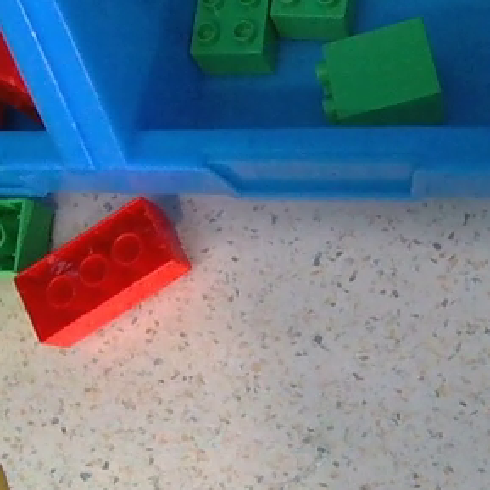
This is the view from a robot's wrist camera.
If the red lego at (124, 258) gets towed away from the middle of the image, which side goes last, right or left?
right

Which side of the image is free of the red lego at (124, 258), right or left?
right

